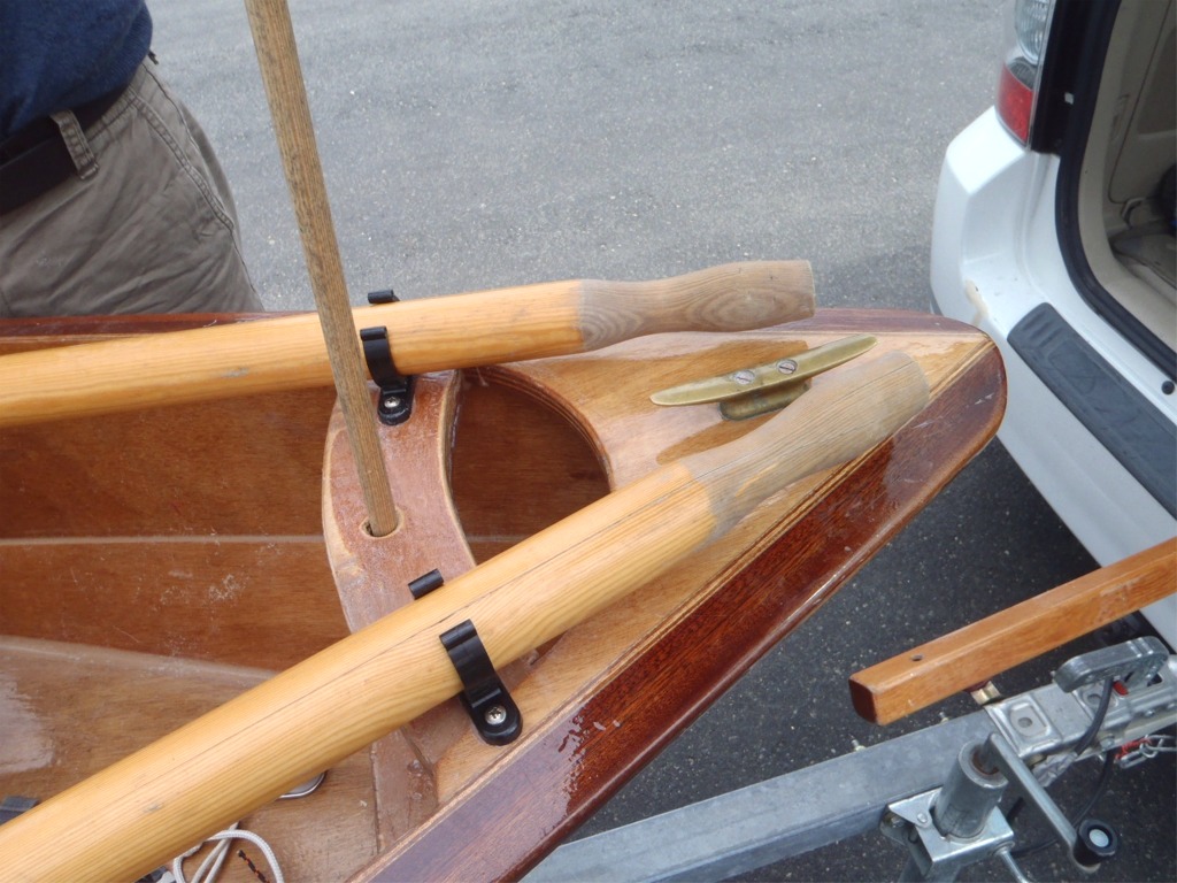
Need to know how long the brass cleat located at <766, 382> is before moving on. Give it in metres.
approximately 0.14 m
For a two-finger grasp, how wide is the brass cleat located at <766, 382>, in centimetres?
approximately 3 cm
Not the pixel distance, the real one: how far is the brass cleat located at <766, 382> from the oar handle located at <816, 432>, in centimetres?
approximately 9 cm
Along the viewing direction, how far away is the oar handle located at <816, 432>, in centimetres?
approximately 81 cm
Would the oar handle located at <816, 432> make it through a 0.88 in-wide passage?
no
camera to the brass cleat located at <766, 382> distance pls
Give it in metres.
approximately 0.89 m
